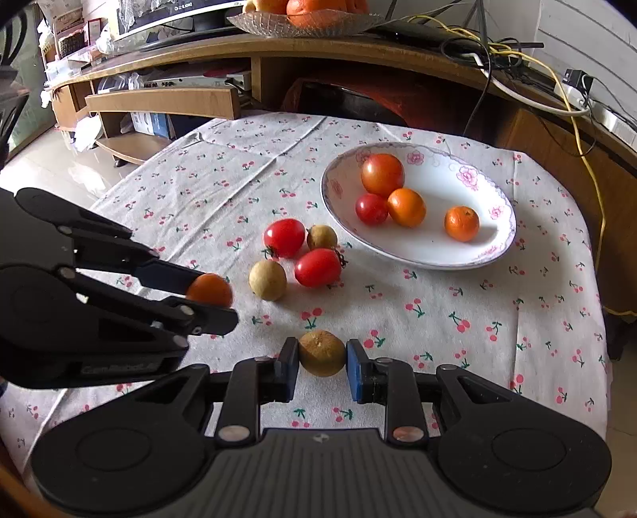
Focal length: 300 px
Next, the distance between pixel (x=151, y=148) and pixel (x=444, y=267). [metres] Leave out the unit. 0.795
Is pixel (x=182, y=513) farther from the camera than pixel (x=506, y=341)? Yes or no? No
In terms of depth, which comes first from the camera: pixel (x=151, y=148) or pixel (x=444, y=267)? pixel (x=444, y=267)
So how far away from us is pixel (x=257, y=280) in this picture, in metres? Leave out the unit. 0.202
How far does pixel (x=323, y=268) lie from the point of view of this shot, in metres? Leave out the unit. 0.207
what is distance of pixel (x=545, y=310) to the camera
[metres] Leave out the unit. 0.200
